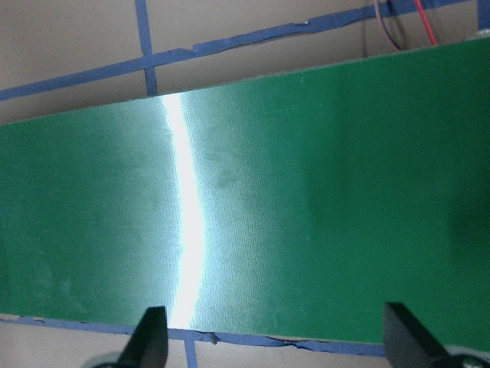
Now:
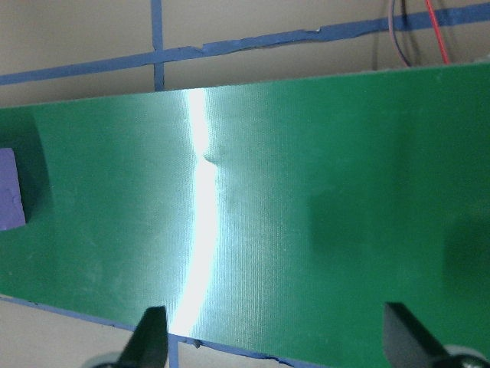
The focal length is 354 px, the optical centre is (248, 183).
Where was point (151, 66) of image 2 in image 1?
[141, 71]
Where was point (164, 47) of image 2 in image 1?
[153, 52]
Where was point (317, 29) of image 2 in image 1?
[305, 21]
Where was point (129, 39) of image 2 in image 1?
[116, 46]
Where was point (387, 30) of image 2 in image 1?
[373, 17]
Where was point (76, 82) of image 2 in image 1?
[65, 94]
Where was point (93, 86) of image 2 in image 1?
[83, 96]
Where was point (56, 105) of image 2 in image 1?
[53, 118]
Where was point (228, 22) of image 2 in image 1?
[216, 21]
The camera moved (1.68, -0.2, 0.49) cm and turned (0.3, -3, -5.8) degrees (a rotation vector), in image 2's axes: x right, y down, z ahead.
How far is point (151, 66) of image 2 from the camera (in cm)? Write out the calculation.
Match in image 1: (141, 71)
Lens distortion: small
Without the rotation = (141, 71) rotated by (-0.3, 3, 5.8) degrees = (173, 65)
Shift in x = 173 - 151 = 22 px
Pixels from centre = 173 - 248 = -75 px
Depth = (focal length * move right - pixels from centre * move ahead) / shift = (354 * 1.68 - (-75) * 0.49) / 22 = (594.72 - (-36.75)) / 22 = 631.47 / 22 = 28.7 cm
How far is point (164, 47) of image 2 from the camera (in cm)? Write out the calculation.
Match in image 1: (153, 52)
Lens distortion: small
Without the rotation = (153, 52) rotated by (-0.3, 3, 5.8) degrees = (186, 48)
Shift in x = 186 - 164 = 22 px
Pixels from centre = 186 - 248 = -62 px
Depth = (focal length * move right - pixels from centre * move ahead) / shift = (354 * 1.68 - (-62) * 0.49) / 22 = (594.72 - (-30.38)) / 22 = 625.1 / 22 = 28.4 cm
